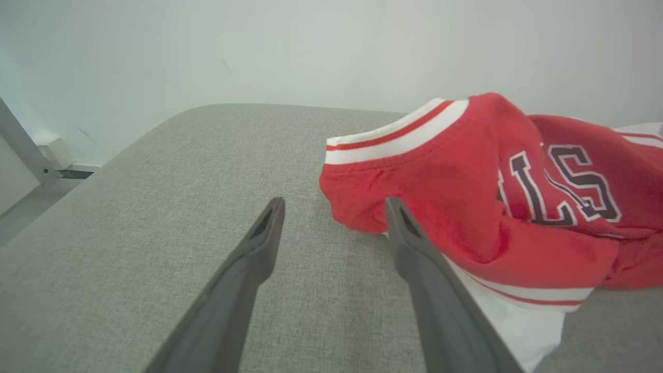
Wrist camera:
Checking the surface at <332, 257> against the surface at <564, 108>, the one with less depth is the surface at <332, 257>.
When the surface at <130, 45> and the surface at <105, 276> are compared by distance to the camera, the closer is the surface at <105, 276>.
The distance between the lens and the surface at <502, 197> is one hundred fifty-four millimetres.
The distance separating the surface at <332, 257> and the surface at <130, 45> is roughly six hundred sixty-nine millimetres.
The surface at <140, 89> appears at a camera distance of five hundred sixty-nine millimetres.
